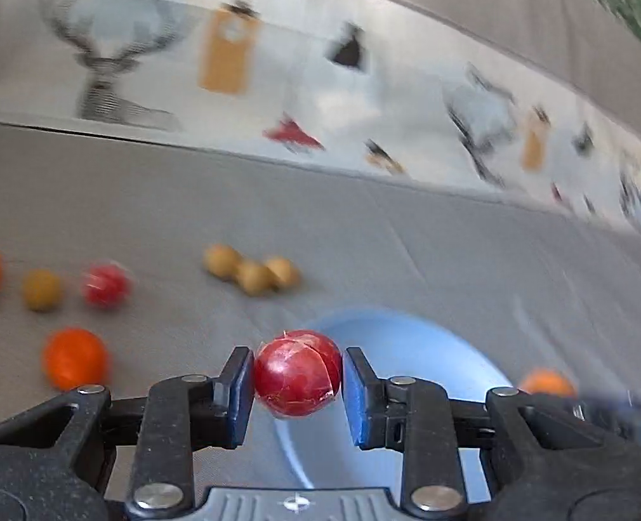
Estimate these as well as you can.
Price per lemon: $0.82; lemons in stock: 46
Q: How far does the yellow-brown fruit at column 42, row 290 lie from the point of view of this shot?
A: The distance between the lens and the yellow-brown fruit at column 42, row 290 is 27.0 cm.
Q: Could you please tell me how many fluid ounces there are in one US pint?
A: There are 16 US fluid ounces in one US pint.
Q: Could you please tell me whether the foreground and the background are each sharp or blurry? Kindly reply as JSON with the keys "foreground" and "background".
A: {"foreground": "sharp", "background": "blurry"}
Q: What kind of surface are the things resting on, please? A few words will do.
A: A grey, cloth-like surface
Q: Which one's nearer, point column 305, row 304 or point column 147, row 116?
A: Comparing point column 305, row 304 with point column 147, row 116, the nearer to the camera is point column 305, row 304.
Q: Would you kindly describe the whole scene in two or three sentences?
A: A black two-fingered gripper holds a shiny red ball-like object that looks wrapped in clear film, with a light blue round dish behind it. Several round orange, red and yellow-brown items lie around on a grey surface. Along the top runs a pale strip printed with deer, tags and other decorations.
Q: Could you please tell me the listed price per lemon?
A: $0.82 per lemon
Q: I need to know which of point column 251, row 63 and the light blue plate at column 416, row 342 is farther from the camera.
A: As for point column 251, row 63 and the light blue plate at column 416, row 342, the farther away is point column 251, row 63.
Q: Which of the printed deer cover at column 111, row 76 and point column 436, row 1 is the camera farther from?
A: As for the printed deer cover at column 111, row 76 and point column 436, row 1, the farther away is point column 436, row 1.
